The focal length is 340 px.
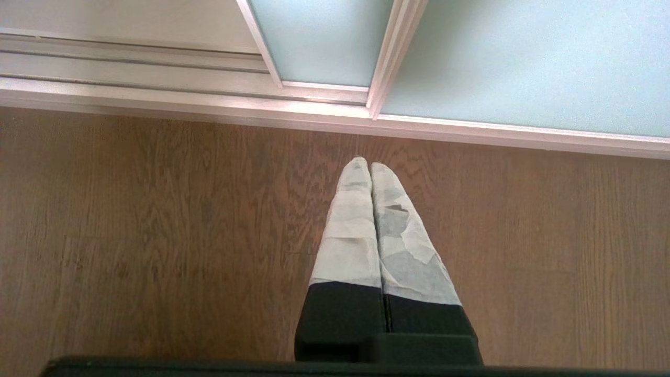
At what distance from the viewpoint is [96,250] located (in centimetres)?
56.6

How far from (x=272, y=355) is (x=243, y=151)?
1.118 ft

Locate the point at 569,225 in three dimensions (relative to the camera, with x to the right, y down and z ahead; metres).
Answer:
(0.396, 0.059, 0.572)

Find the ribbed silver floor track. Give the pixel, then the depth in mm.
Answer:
(130, 63), 512 mm

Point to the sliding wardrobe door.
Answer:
(523,63)

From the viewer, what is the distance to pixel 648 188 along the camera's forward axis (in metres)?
0.578

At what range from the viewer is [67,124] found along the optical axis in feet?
1.893

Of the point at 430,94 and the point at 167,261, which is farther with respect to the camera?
the point at 167,261

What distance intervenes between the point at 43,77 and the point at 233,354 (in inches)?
20.56

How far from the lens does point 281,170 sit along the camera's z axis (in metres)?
0.576

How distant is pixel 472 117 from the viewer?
1.569ft

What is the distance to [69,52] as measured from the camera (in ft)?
1.679

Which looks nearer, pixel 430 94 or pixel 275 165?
pixel 430 94

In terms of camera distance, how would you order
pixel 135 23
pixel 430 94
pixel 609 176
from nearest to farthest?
pixel 430 94 < pixel 135 23 < pixel 609 176

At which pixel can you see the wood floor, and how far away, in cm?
[157,236], 56.8 cm

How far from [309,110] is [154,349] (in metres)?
0.467

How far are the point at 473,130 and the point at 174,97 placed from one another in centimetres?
46.8

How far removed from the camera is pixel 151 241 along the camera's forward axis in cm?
56.8

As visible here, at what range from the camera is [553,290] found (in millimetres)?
566

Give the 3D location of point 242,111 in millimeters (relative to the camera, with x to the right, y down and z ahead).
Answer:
(-149, -125, 529)
